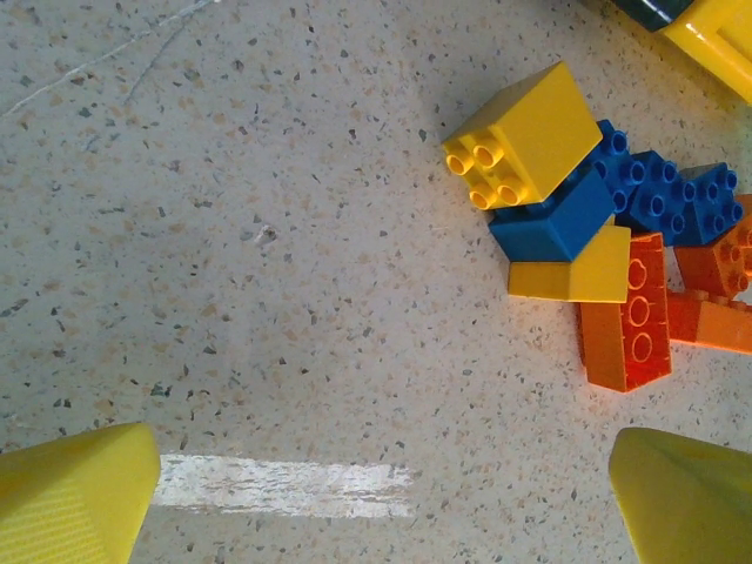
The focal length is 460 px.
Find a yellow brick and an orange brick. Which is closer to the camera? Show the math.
Yellow brick: pixel (534, 132), depth ~ 15.0 cm
Orange brick: pixel (625, 335), depth ~ 19.3 cm
Depths: 15.0 < 19.3
Closer to the camera: yellow brick
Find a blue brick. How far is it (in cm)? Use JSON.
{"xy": [546, 232], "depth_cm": 15.8}
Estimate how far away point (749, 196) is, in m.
0.245
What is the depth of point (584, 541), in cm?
21.6
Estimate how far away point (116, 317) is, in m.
0.128
